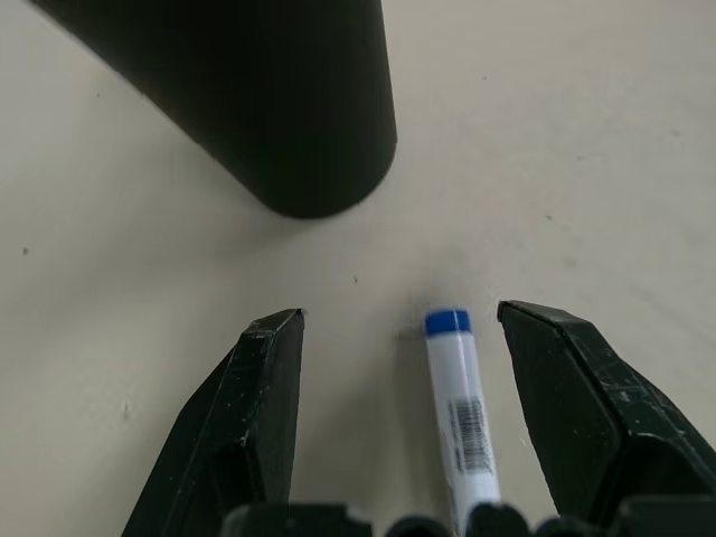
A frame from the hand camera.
point <271, 345> depth value = 0.08 m
closest between the marker seen at <461, 414> and point <647, 417> = Point <647, 417>
point <705, 301> rearward offset from point <583, 508> = 0.06 m
point <423, 216> depth from viewpoint = 0.15 m
point <680, 345> z distance from camera = 0.12 m
